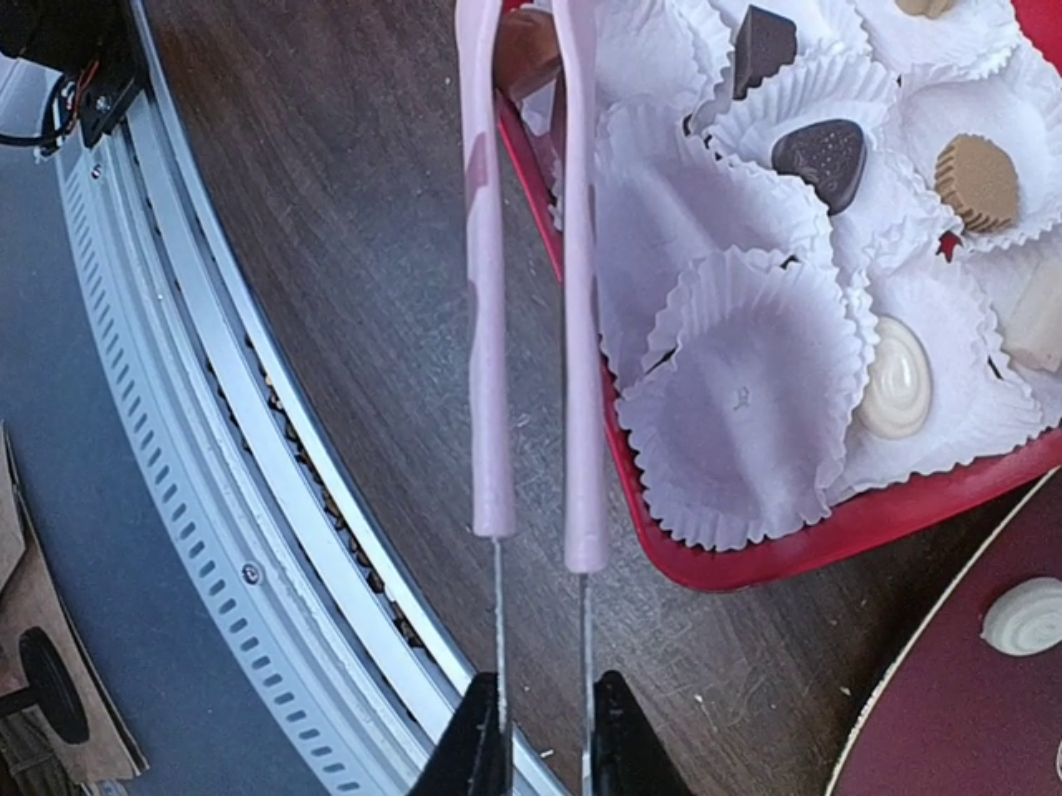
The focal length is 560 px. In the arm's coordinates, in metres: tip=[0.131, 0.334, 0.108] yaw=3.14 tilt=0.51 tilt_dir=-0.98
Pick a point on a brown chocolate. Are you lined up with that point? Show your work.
Brown chocolate: at (974, 169)
Going straight down, the gripper lands at: (633, 552)
Gap right in the picture: about 0.117 m
Gap up in the picture: about 0.119 m
Picture right, in the arm's axes = (cos(yaw), sin(yaw)) = (cos(3.14), sin(3.14)) = (-1.000, 0.002)
Picture up, in the arm's axes = (-sin(yaw), cos(yaw)) = (-0.002, -1.000)
Move = gap right * picture right + gap up * picture up = 0.117 * (-1.000, 0.002) + 0.119 * (-0.002, -1.000) = (-0.117, -0.119) m
Target = tip + move = (0.131, 0.334) + (-0.117, -0.119) = (0.014, 0.215) m
Distance to move = sqrt((-0.117)^2 + (-0.119)^2) = 0.167 m
Lined up (within 0.02 m)? 0.167 >= 0.02, so no
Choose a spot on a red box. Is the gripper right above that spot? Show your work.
Red box: at (872, 521)
Going straight down, the gripper lands at: (633, 552)
Gap right in the picture: about 0.069 m
Gap up in the picture: about 0.021 m
Picture right, in the arm's axes = (cos(yaw), sin(yaw)) = (cos(3.14), sin(3.14)) = (-1.000, 0.002)
Picture up, in the arm's axes = (-sin(yaw), cos(yaw)) = (-0.002, -1.000)
Move = gap right * picture right + gap up * picture up = 0.069 * (-1.000, 0.002) + 0.021 * (-0.002, -1.000) = (-0.069, -0.021) m
Target = tip + move = (0.131, 0.334) + (-0.069, -0.021) = (0.062, 0.313) m
Distance to move = sqrt((-0.069)^2 + (-0.021)^2) = 0.072 m
Lined up (within 0.02 m)? 0.072 >= 0.02, so no
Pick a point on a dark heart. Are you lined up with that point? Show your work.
Dark heart: at (823, 153)
Going straight down, the gripper lands at: (633, 552)
Gap right in the picture: about 0.067 m
Gap up in the picture: about 0.124 m
Picture right, in the arm's axes = (cos(yaw), sin(yaw)) = (cos(3.14), sin(3.14)) = (-1.000, 0.002)
Picture up, in the arm's axes = (-sin(yaw), cos(yaw)) = (-0.002, -1.000)
Move = gap right * picture right + gap up * picture up = 0.067 * (-1.000, 0.002) + 0.124 * (-0.002, -1.000) = (-0.067, -0.124) m
Target = tip + move = (0.131, 0.334) + (-0.067, -0.124) = (0.064, 0.210) m
Distance to move = sqrt((-0.067)^2 + (-0.124)^2) = 0.141 m
Lined up (within 0.02 m)? 0.141 >= 0.02, so no
